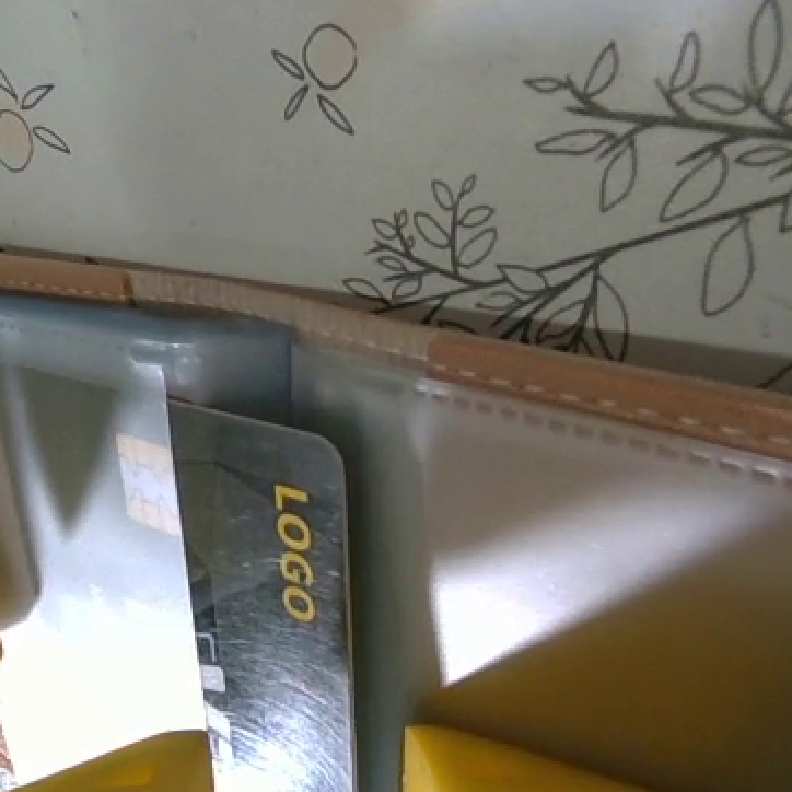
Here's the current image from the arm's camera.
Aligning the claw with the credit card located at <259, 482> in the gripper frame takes 0.5 cm to the left and 3.1 cm up.
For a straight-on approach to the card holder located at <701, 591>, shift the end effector 3.2 cm to the right and 3.1 cm up.
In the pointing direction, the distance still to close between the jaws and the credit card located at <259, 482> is 0.9 cm.
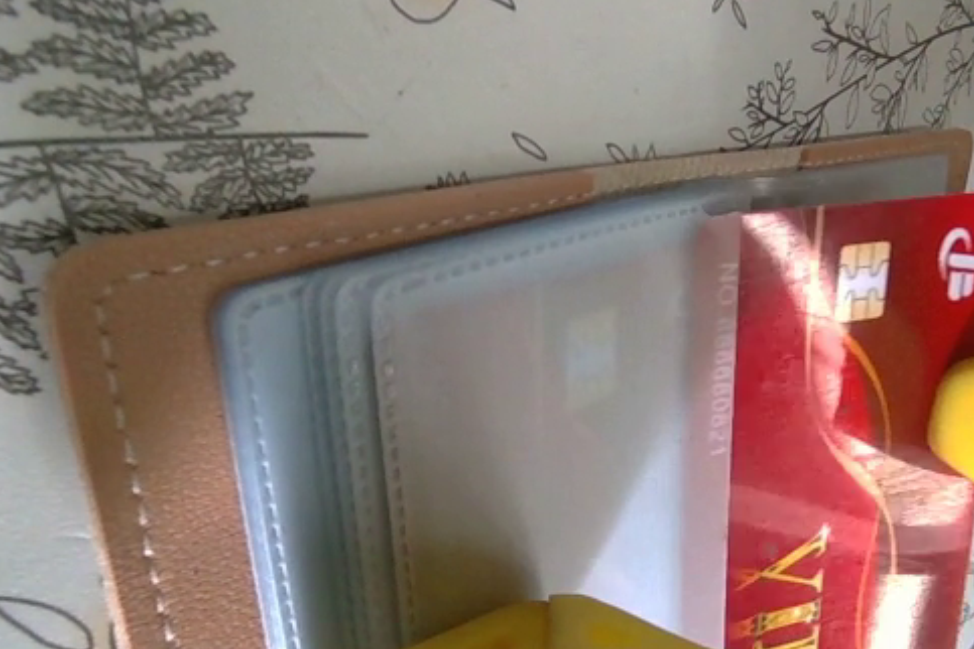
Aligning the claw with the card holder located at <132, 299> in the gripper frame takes 3.4 cm to the left and 4.8 cm up.
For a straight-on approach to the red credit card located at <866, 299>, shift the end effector 4.4 cm to the right and 3.1 cm up.
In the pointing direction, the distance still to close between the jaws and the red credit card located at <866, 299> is 3.1 cm.
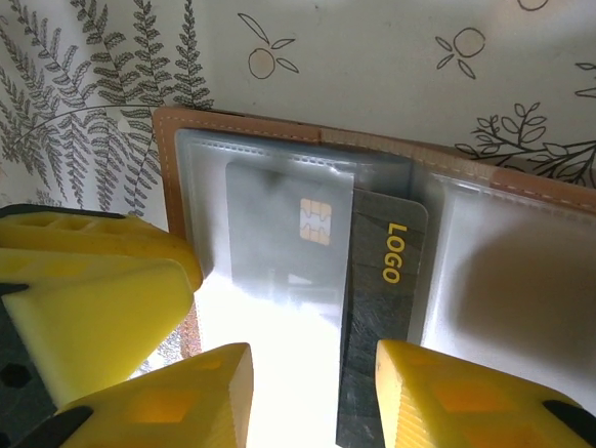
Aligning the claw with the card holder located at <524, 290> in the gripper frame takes 4.6 cm to the right and 1.9 cm up.
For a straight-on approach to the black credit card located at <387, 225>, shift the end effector 1.6 cm to the right and 3.1 cm up.
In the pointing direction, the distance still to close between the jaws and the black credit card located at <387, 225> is 1.0 cm.
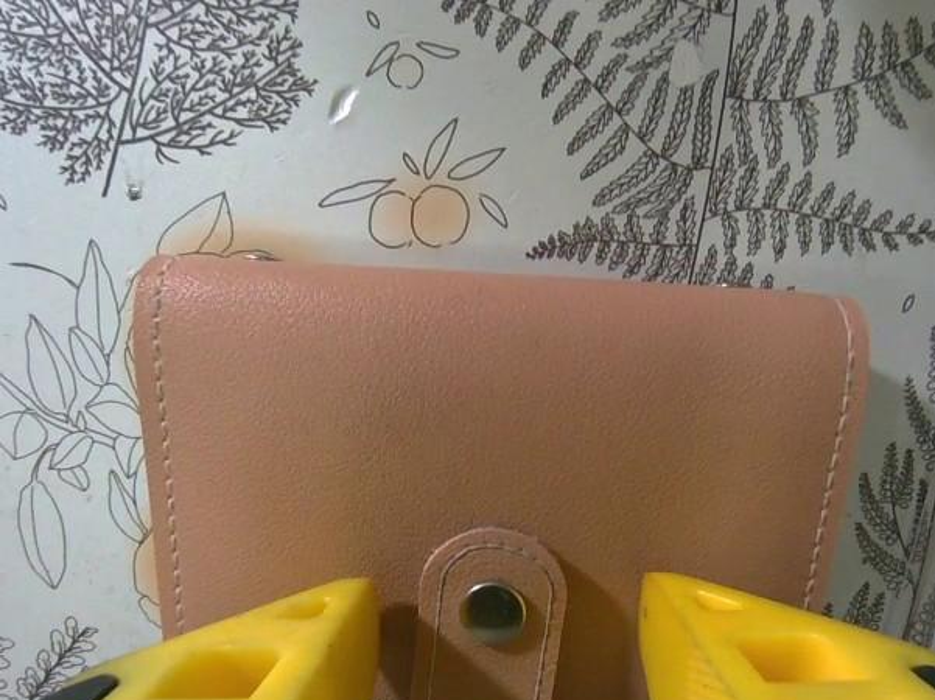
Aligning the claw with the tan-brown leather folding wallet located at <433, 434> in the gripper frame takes 1.1 cm to the left and 2.7 cm up.
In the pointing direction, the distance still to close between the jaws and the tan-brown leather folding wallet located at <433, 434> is 0.5 cm.
